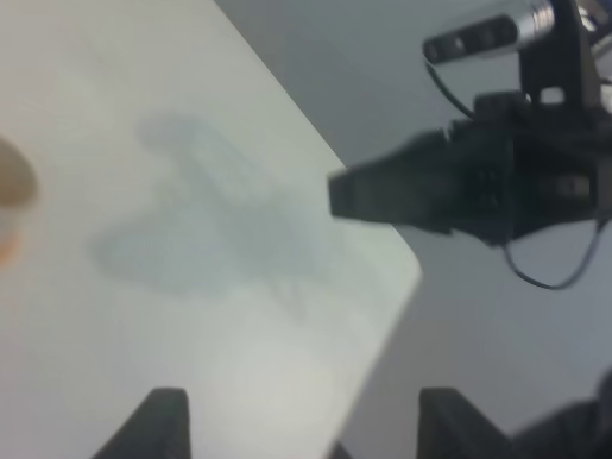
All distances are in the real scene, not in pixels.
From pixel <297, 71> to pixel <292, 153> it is 276 mm.
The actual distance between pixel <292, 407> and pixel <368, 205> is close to 198 mm.
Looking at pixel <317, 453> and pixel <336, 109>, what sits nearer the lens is pixel <317, 453>.
